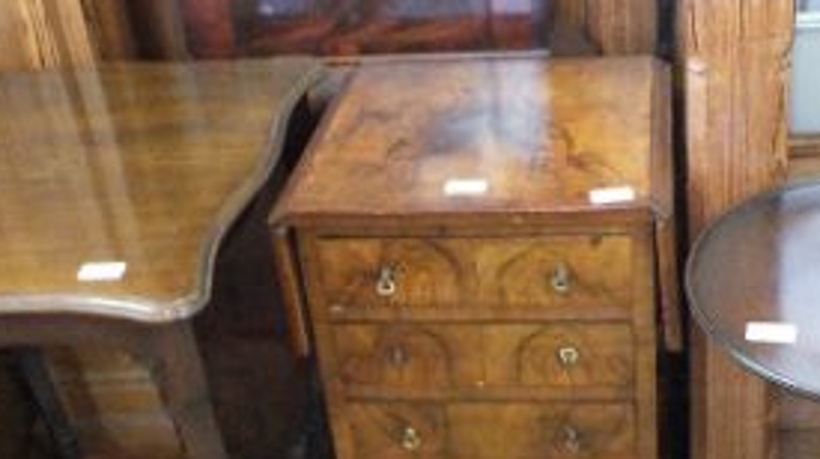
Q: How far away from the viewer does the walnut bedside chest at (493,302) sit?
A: Its depth is about 2.08 metres.
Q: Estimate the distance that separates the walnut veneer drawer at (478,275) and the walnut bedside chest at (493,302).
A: It comes to 0.04 metres.
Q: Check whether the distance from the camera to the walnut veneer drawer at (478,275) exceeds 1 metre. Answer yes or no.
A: Yes
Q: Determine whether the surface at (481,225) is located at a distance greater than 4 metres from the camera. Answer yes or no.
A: No
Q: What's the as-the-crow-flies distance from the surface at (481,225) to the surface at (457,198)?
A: Best guess: 0.04 metres.
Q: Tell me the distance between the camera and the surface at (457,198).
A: I'd estimate 2.04 metres.
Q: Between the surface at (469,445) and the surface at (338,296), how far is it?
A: Estimated: 0.24 metres.
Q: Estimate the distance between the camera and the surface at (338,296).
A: The surface at (338,296) sits about 2.11 metres away.
